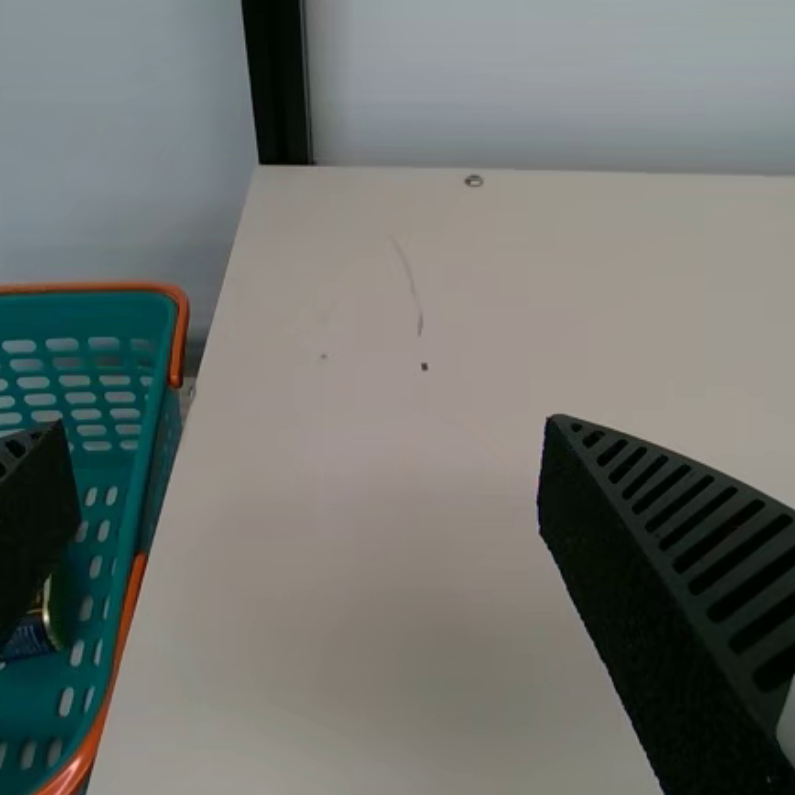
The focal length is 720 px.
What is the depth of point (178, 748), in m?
0.27
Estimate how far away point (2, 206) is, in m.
0.63
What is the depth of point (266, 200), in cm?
51.9
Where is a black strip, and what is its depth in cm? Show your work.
Pixel: (277, 136)
Edges: (250, 84), (307, 80)
Apparent span = √((307 - 250)² + (84 - 80)²) = 57 px
Physical span ≈ 4.0 cm
Distance from the camera = focal length · physical span / apparent span = 720 · 4.0 / 57 = 50.5 cm
